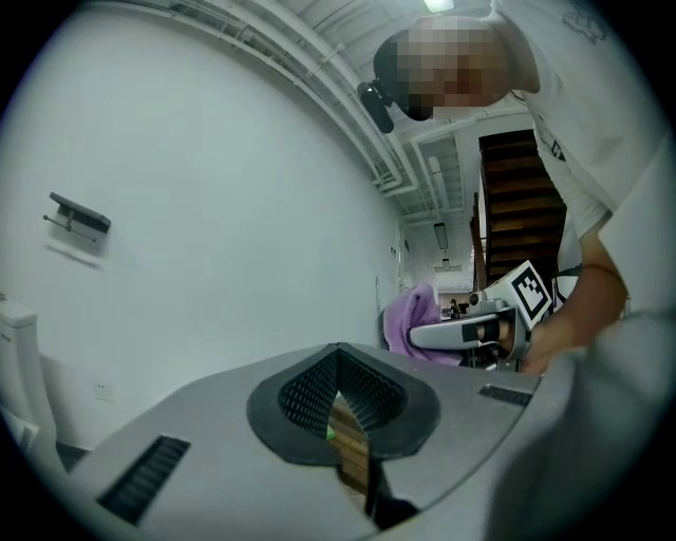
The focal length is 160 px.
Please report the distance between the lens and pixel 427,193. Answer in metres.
2.147 m
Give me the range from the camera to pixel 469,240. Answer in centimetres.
305.3 cm
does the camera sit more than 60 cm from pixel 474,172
Yes
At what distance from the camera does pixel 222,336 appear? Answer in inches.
22.4 in
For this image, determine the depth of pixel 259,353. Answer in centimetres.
68.9 cm
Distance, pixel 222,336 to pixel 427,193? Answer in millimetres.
2854 mm
